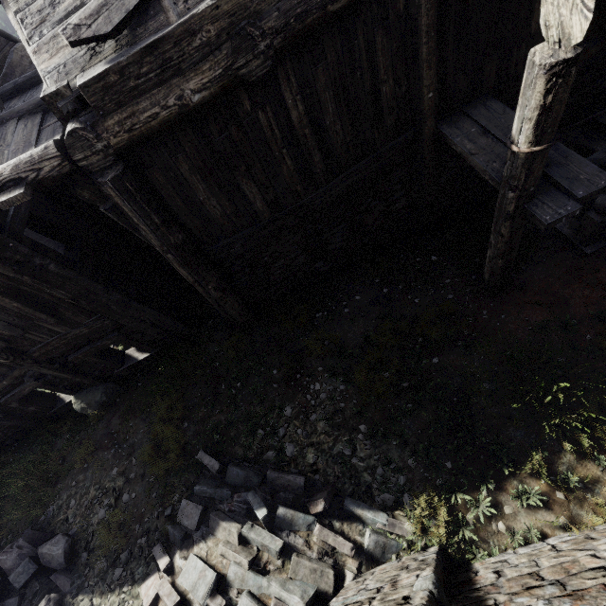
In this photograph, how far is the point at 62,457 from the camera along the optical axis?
761 cm

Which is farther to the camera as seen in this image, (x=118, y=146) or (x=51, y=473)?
(x=51, y=473)

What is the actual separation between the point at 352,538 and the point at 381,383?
2408mm

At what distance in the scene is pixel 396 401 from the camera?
18.0ft

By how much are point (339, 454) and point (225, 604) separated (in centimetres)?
255

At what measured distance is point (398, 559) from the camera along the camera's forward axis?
442 centimetres

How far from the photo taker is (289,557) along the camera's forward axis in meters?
4.48

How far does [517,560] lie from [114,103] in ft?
24.9

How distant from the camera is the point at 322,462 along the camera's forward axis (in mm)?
5398

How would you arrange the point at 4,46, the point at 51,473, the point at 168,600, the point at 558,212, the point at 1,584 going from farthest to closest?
the point at 4,46
the point at 51,473
the point at 1,584
the point at 168,600
the point at 558,212

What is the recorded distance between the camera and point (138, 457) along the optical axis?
6.46m

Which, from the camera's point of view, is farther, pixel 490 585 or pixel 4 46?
pixel 4 46

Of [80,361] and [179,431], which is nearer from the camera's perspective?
[179,431]

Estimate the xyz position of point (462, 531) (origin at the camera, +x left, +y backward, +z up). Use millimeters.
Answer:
(-2310, -4387, -3311)

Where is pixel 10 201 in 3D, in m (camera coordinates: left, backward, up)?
(3.88, -4.02, 1.35)

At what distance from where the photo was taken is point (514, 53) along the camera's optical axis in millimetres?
4852

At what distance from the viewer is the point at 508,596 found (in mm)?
2848

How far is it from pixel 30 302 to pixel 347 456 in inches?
253

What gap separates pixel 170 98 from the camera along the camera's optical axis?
3.89m

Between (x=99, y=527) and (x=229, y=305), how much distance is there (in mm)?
5008

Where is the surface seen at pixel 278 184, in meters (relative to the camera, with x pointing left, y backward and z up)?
(0.42, -5.26, 2.06)

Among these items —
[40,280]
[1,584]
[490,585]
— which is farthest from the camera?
[1,584]

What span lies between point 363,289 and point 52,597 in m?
8.37
